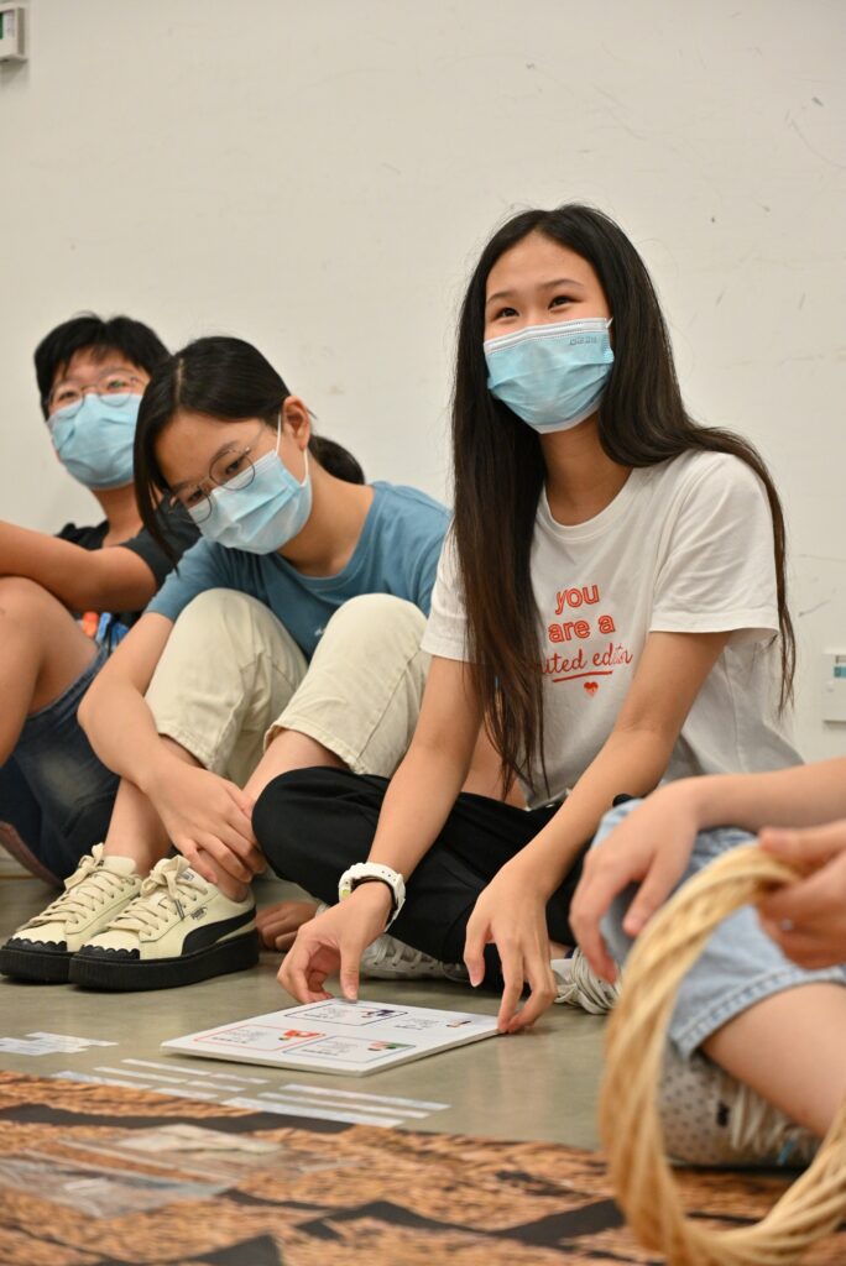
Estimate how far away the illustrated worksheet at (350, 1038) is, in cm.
313.7
